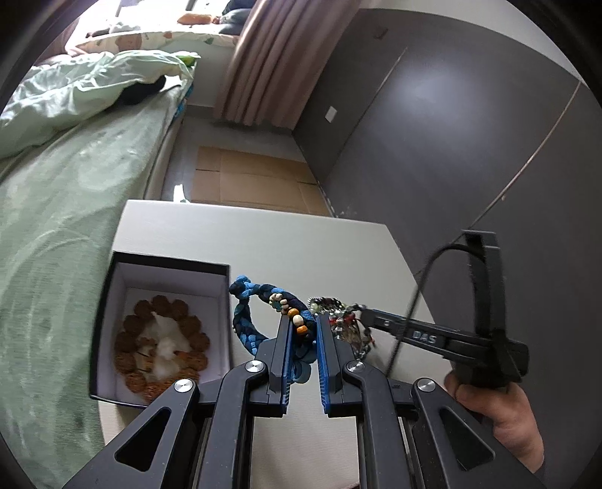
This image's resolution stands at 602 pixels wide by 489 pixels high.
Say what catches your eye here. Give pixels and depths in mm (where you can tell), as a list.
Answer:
- dark grey wardrobe (470, 124): 483 mm
- bed (68, 195)
- printed pillow (150, 39)
- small white plate (331, 114): 1134 mm
- rumpled green duvet (75, 89)

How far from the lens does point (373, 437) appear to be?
0.152ft

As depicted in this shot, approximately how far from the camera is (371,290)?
31.2 centimetres

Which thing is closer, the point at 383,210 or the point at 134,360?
the point at 134,360

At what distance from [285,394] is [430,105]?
36.73 inches

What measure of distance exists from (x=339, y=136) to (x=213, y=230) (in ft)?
3.52

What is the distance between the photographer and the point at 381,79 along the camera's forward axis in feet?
2.56

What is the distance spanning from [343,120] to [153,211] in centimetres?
113.2

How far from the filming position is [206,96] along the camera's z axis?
117.3cm

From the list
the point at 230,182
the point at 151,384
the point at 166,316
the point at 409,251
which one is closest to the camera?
the point at 151,384

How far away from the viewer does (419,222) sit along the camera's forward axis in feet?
2.33

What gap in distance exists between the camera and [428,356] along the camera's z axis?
280 mm

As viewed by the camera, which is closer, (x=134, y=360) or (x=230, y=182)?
(x=134, y=360)

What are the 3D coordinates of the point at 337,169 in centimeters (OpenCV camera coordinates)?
(18.1, -47.2, 111.8)

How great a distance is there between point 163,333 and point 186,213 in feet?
0.53

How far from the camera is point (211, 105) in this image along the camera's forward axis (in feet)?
4.06

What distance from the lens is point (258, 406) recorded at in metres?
0.07

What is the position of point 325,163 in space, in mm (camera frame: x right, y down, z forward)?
(127, -552, 1212)
